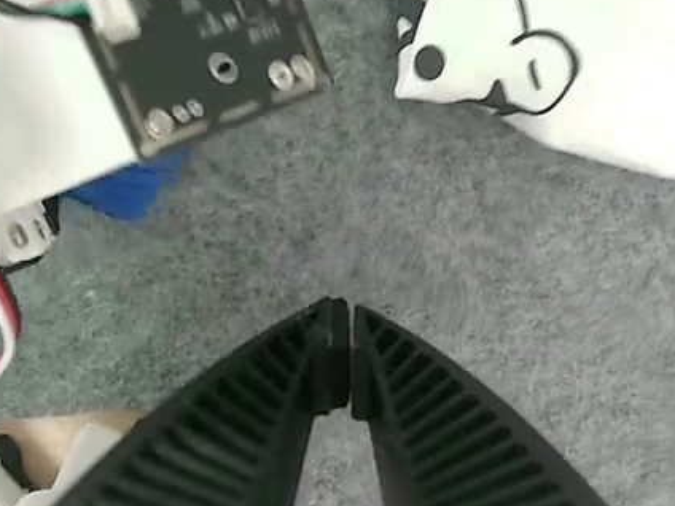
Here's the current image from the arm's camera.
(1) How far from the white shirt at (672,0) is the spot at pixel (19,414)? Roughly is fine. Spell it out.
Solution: ten inches
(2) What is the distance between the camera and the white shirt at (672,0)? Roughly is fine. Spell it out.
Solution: nine inches
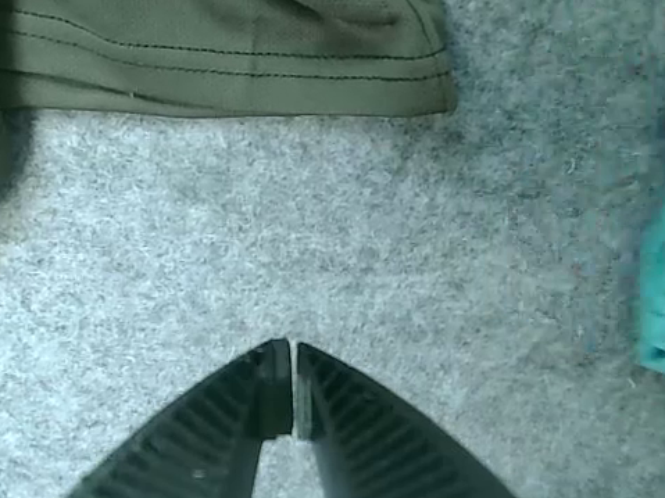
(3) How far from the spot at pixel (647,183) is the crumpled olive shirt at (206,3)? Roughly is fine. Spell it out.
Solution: six inches
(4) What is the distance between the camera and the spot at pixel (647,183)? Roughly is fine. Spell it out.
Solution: eight inches
